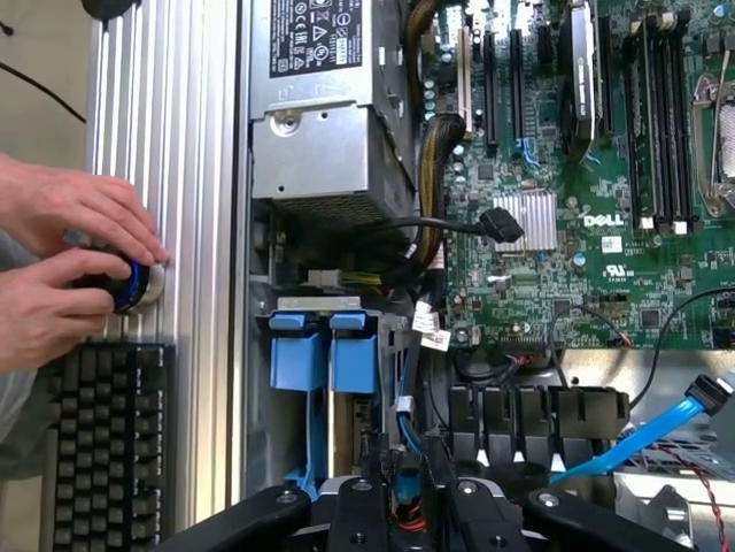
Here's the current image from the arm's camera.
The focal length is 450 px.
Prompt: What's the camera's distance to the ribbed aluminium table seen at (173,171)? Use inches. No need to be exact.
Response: 18 inches

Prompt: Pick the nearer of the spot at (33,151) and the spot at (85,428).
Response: the spot at (85,428)

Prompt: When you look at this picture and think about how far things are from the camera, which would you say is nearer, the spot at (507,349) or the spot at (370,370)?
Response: the spot at (370,370)

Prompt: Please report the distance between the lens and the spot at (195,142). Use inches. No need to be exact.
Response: 18 inches

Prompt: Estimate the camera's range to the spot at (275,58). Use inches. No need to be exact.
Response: 9 inches

